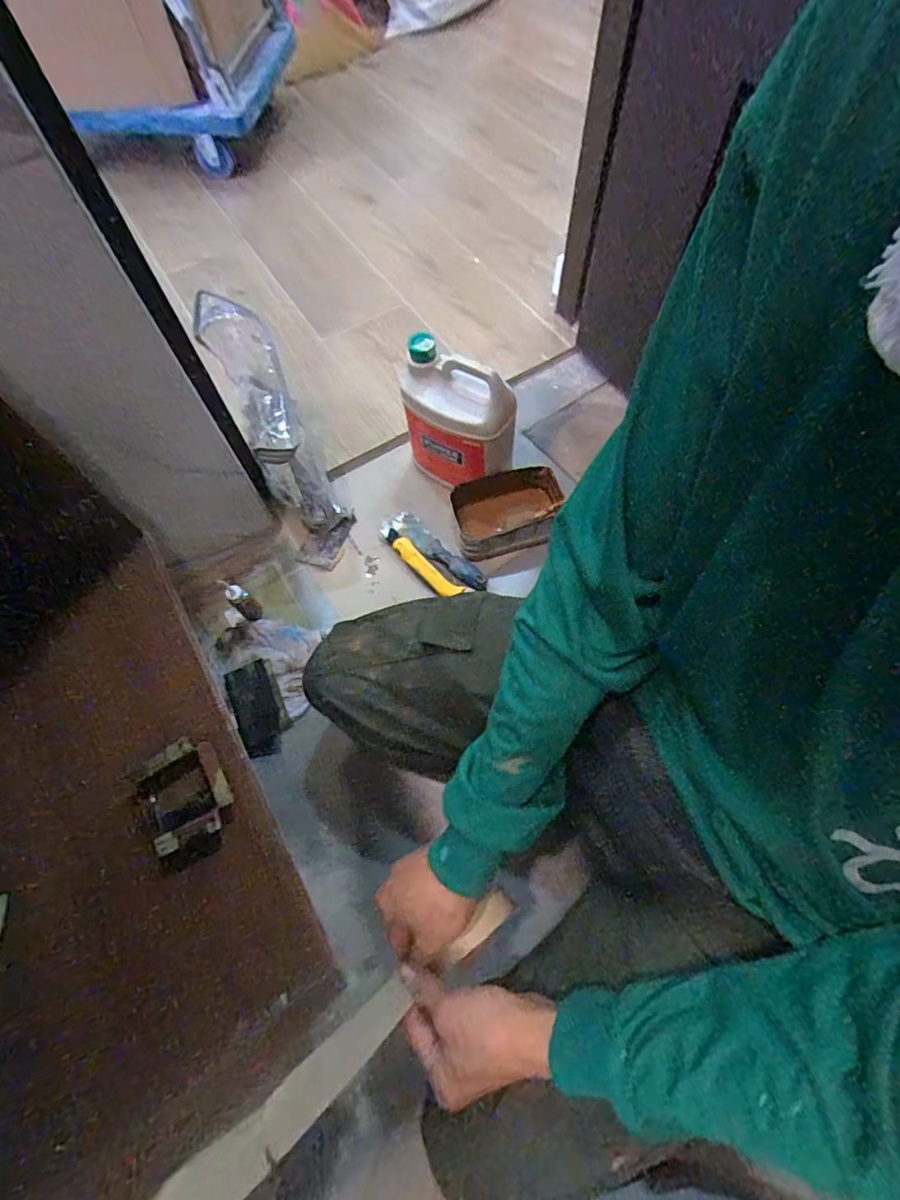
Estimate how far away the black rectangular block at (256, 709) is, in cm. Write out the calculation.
Edges: (241, 667), (273, 754)
Actual size ≈ 13.7 cm
Size in the image = sqrt((273 - 241)^2 + (754 - 667)^2) = 93 px
Focal length ≈ 530 px
Depth = focal length * actual size / size in the image = 530 * 13.7 / 93 = 78.1 cm
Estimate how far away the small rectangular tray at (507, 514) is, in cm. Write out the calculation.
Edges: (456, 524), (564, 497)
Actual size ≈ 18.9 cm
Size in the image = sqrt((564 - 456)^2 + (524 - 497)^2) = 111 px
Depth = focal length * actual size / size in the image = 530 * 18.9 / 111 = 90.2 cm
